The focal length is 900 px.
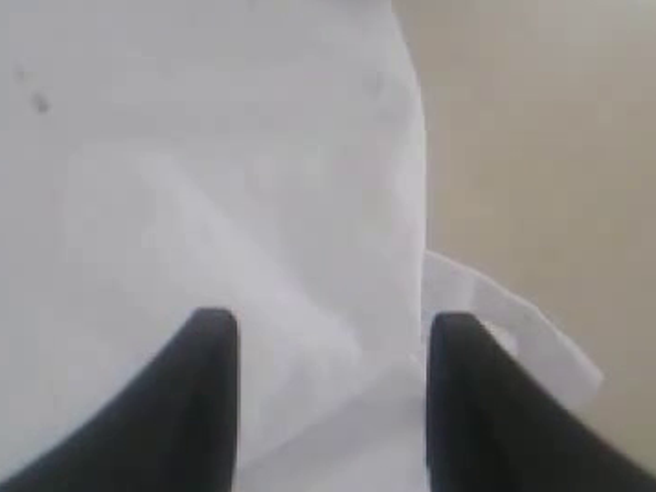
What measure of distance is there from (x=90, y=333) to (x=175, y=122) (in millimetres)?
68

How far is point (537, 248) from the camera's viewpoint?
13.85 inches

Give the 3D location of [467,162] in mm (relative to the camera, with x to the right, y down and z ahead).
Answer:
(53, -32, 339)

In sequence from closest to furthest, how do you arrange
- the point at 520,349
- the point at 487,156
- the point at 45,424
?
the point at 520,349, the point at 45,424, the point at 487,156

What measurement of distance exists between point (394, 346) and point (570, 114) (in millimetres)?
131

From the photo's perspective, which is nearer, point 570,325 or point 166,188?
point 166,188

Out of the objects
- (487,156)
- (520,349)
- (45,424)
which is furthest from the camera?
(487,156)

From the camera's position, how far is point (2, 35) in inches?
10.13

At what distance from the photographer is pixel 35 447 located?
0.839 feet

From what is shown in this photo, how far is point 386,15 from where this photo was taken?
0.324m

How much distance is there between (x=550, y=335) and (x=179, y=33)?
174 mm

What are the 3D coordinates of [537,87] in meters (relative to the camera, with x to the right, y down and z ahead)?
(0.085, -0.064, 0.360)

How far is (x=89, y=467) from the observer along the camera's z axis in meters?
0.077

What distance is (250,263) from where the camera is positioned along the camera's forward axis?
289 millimetres

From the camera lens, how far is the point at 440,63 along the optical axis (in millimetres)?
337

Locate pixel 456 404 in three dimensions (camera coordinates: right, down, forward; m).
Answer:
(0.016, 0.020, 0.114)

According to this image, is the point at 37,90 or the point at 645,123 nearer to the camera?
the point at 37,90

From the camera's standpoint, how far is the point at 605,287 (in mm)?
369

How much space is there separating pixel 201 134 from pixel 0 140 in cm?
5.9

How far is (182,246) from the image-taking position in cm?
27.9

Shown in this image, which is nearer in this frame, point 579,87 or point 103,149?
point 103,149

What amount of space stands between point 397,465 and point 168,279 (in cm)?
9.9

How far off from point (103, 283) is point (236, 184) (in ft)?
0.170
